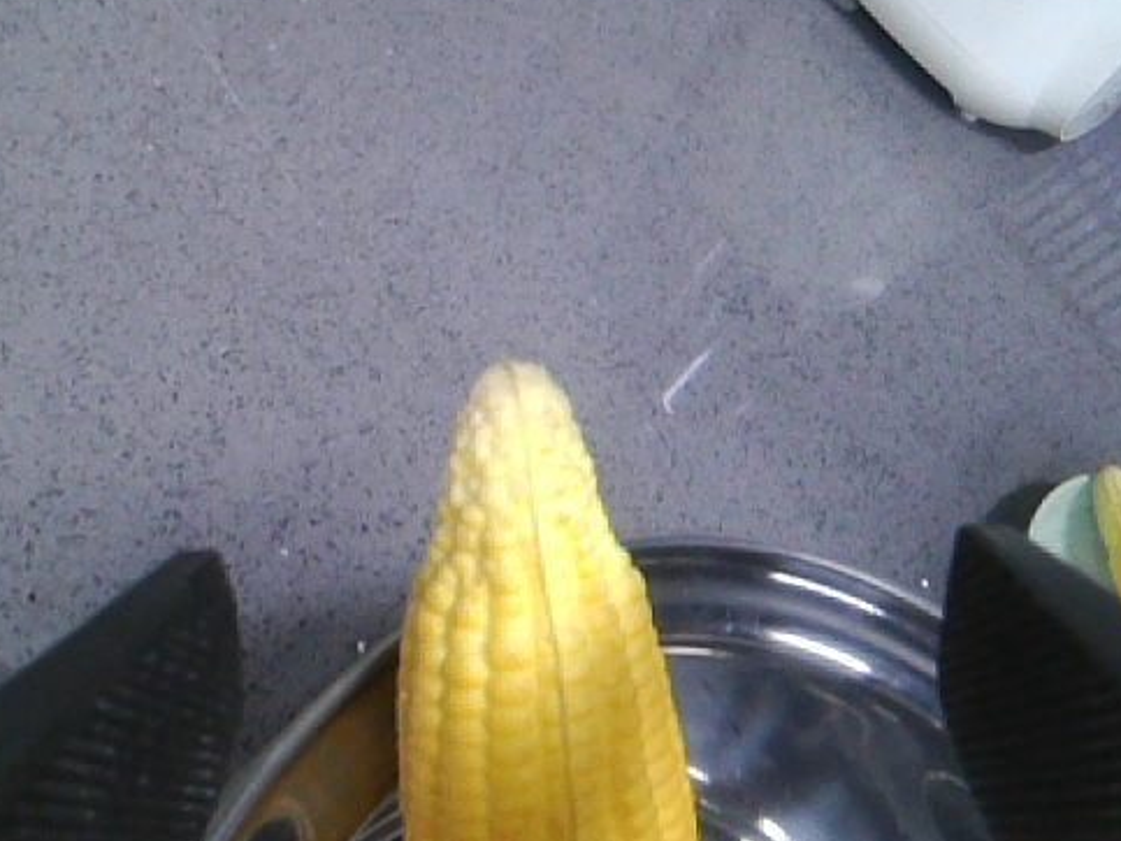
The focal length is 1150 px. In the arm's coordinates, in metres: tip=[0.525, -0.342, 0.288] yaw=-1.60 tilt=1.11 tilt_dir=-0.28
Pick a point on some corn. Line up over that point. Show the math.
Corn: pixel (546, 793)
Where the gripper would land: (399, 770)
Error right in the picture ≈ 0.018 m
Error up in the picture ≈ -0.003 m
Picture right, in the arm's axes = (cos(yaw), sin(yaw)) = (cos(-1.60), sin(-1.60)) = (-0.029, -1.000)
Picture up, in the arm's axes = (-sin(yaw), cos(yaw)) = (1.000, -0.029)
Move = error right · picture right + error up · picture up = 0.018 · (-0.029, -1.000) + (-0.003) · (1.000, -0.029) = (-0.004, -0.018) m
Goal = tip + move = (0.525, -0.342) + (-0.004, -0.018) = (0.521, -0.360) m
Distance to move = √((-0.004)² + (-0.018)²) = 0.018 m
Lined up before the move (within 0.02 m)? 0.018 < 0.02, so yes
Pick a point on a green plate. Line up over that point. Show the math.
Green plate: pixel (1061, 526)
Where the gripper would land: (399, 770)
Error right in the picture ≈ 0.312 m
Error up in the picture ≈ 0.174 m
Picture right, in the arm's axes = (cos(yaw), sin(yaw)) = (cos(-1.60), sin(-1.60)) = (-0.029, -1.000)
Picture up, in the arm's axes = (-sin(yaw), cos(yaw)) = (1.000, -0.029)
Move = error right · picture right + error up · picture up = 0.312 · (-0.029, -1.000) + 0.174 · (1.000, -0.029) = (0.165, -0.317) m
Goal = tip + move = (0.525, -0.342) + (0.165, -0.317) = (0.690, -0.659) m
Distance to move = √(0.165² + (-0.317)²) = 0.357 m
Lined up before the move (within 0.02 m)? 0.357 ≥ 0.02, so no
